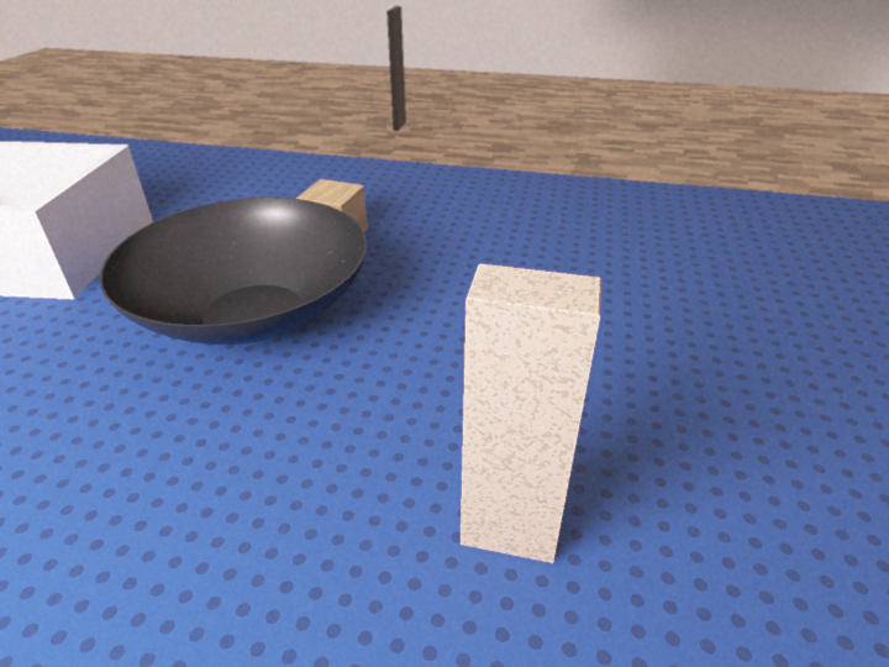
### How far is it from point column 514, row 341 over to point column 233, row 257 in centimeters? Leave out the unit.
37.9

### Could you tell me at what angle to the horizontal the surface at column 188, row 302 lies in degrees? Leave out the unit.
34

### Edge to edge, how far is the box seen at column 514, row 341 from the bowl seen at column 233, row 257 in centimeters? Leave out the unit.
16.2

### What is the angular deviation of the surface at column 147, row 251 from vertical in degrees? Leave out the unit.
34

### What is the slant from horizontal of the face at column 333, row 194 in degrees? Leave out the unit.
0

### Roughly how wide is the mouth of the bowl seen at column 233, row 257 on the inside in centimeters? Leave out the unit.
19.5

